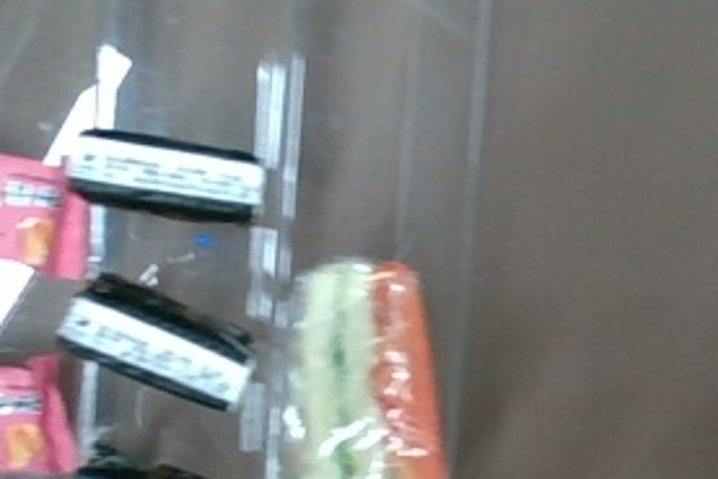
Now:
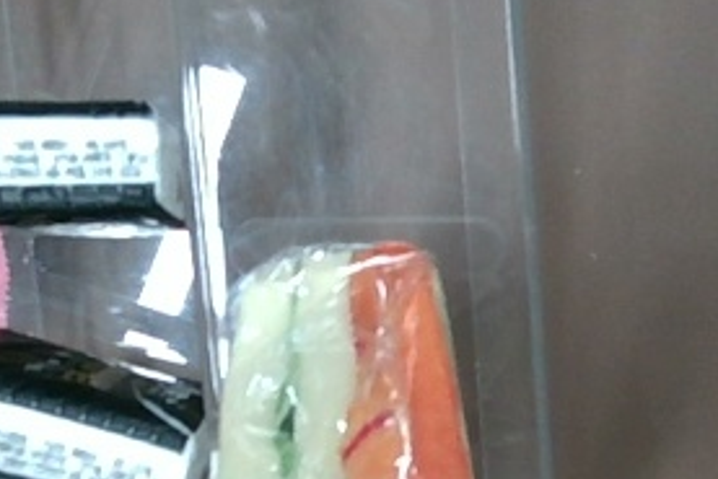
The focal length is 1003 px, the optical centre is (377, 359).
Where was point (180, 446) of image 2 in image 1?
[242, 361]
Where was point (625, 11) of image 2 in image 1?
[523, 122]
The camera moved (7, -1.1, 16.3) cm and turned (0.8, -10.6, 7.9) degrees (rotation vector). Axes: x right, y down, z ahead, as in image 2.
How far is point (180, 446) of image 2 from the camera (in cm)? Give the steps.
Same point in image 1: (242, 361)
Lens distortion: small
Without the rotation = (242, 361) rotated by (-0.8, 10.6, -7.9) degrees = (430, 381)
Shift in x = 430 - 180 = 250 px
Pixels from centre = 430 - 377 = 53 px
Depth = (focal length * move right - pixels from centre * move ahead) / shift = (1003 * 7 - 53 * 16.3) / 250 = (7021 - 863.9) / 250 = 6157.1 / 250 = 24.6 cm
